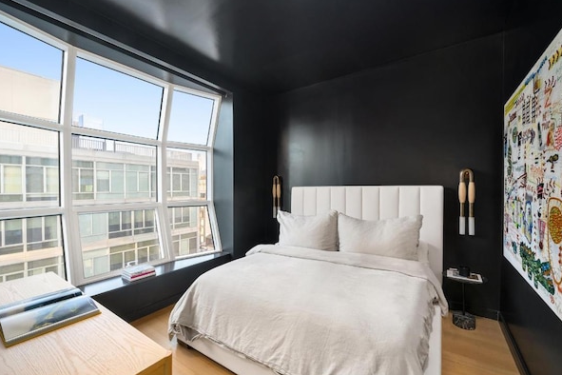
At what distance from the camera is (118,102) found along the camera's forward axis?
277cm

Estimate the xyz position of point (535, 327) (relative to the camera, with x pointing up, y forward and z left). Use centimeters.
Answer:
(-87, 148, -157)

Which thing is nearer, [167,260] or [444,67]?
[444,67]

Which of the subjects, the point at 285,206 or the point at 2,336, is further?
the point at 285,206

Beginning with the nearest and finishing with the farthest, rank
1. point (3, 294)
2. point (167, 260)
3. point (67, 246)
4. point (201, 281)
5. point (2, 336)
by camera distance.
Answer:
point (2, 336), point (3, 294), point (201, 281), point (67, 246), point (167, 260)

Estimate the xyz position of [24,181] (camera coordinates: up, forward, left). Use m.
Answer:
(0.05, 2.16, 2.22)

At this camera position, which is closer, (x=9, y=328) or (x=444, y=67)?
(x=9, y=328)

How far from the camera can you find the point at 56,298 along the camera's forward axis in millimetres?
1280

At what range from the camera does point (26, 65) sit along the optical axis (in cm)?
214

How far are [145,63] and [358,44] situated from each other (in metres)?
2.23

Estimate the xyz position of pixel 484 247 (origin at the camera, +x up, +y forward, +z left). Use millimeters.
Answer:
(-613, 2448, -2060)

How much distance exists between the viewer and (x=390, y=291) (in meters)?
1.59

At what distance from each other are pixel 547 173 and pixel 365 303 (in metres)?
1.18

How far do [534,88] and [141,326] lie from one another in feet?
11.8

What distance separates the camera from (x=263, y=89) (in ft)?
12.6

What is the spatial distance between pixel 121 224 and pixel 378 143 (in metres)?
3.19

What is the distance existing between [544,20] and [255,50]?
2.31m

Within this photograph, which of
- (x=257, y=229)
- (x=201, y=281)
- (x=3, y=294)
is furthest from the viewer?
(x=257, y=229)

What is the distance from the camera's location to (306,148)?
365 centimetres

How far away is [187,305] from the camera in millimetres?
1923

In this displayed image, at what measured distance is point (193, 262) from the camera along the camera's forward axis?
315cm

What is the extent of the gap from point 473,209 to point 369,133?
4.57ft

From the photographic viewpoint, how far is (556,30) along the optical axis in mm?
1293
